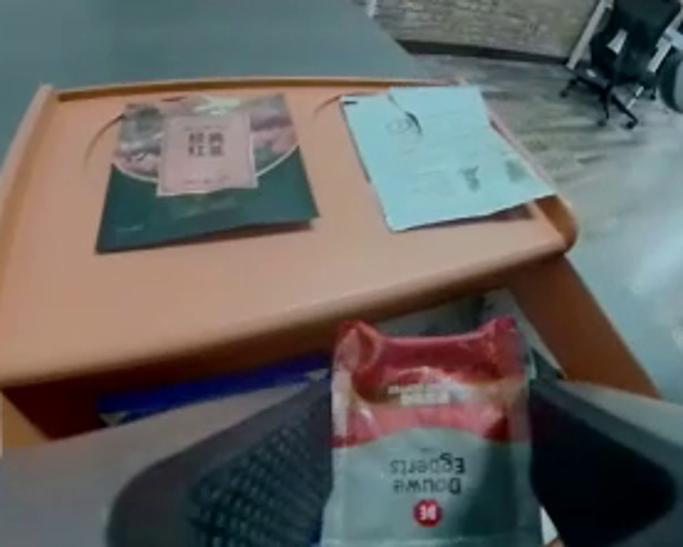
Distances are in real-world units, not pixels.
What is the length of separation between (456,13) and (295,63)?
2.167m

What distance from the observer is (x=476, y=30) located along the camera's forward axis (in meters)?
2.020

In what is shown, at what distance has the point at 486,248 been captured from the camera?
0.507ft

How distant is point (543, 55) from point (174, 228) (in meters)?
3.231

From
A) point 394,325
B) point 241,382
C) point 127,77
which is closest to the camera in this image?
point 241,382

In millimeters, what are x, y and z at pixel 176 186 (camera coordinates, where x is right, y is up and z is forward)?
(-66, 32, 146)

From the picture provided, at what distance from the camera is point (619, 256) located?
1.307 metres

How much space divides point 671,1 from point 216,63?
8.052 ft

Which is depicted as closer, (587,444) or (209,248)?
(587,444)

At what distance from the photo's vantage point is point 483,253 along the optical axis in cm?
15.3

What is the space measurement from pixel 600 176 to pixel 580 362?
196.7cm

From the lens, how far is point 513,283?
206mm

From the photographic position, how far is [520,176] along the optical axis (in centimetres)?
16.6

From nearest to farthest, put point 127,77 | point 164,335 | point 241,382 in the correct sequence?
1. point 164,335
2. point 241,382
3. point 127,77

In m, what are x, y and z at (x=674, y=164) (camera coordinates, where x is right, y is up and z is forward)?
(2.296, 0.694, 1.881)

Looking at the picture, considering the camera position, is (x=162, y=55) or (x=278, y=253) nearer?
(x=278, y=253)

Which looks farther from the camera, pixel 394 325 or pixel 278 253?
pixel 394 325

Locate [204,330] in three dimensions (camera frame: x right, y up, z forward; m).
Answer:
(-0.043, -0.018, 0.120)

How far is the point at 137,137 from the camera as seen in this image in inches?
6.24

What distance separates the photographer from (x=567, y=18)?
6.839ft

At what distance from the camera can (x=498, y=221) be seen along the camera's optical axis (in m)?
0.164

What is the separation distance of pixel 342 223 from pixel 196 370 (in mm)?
78

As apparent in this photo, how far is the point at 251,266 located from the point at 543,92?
2653 mm
